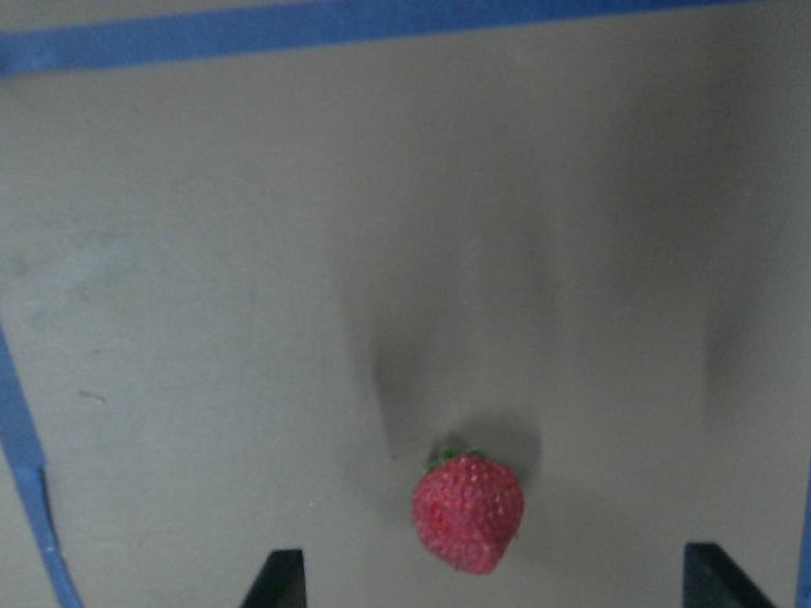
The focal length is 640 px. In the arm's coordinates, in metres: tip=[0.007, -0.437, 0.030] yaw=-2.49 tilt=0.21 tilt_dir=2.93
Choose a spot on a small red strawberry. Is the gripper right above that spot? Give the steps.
Small red strawberry: at (469, 502)
Where the gripper would land: (485, 547)
Gap right in the image ≈ -0.004 m
Gap up in the image ≈ 0.010 m
Image right, in the arm's axes = (cos(yaw), sin(yaw)) = (cos(-2.49), sin(-2.49)) = (-0.795, -0.606)
Image up, in the arm's axes = (-sin(yaw), cos(yaw)) = (0.606, -0.795)
Move = gap right * image right + gap up * image up = -0.004 * (-0.795, -0.606) + 0.010 * (0.606, -0.795) = (0.009, -0.006) m
Goal = tip + move = (0.007, -0.437) + (0.009, -0.006) = (0.016, -0.443) m
Distance to move = sqrt(0.009^2 + (-0.006)^2) = 0.011 m
Lined up (within 0.02 m)? 0.011 < 0.02, so yes
